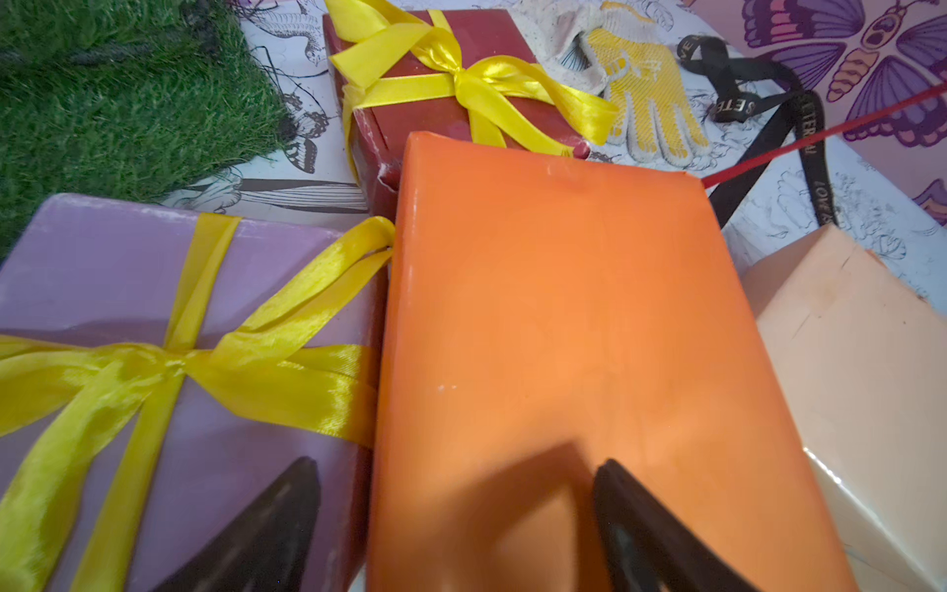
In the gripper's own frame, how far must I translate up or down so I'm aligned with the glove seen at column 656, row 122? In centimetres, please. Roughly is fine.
It's 8 centimetres up in the gripper's frame.

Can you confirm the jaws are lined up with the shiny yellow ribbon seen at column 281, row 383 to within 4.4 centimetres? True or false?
False

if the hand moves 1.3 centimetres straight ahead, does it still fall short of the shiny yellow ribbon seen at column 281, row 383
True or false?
True

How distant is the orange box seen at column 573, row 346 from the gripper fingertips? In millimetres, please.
approx 51 millimetres

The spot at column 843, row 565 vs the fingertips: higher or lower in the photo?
The spot at column 843, row 565 is lower in the photo.

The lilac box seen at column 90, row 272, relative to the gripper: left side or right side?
For the lilac box seen at column 90, row 272, it's left.

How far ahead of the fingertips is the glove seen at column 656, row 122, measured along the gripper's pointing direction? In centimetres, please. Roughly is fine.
Around 32 centimetres to go.

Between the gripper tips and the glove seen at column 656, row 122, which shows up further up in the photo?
In the photo, the glove seen at column 656, row 122 appears further up.

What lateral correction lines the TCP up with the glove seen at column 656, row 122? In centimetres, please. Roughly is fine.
Looks like 21 centimetres to the right.

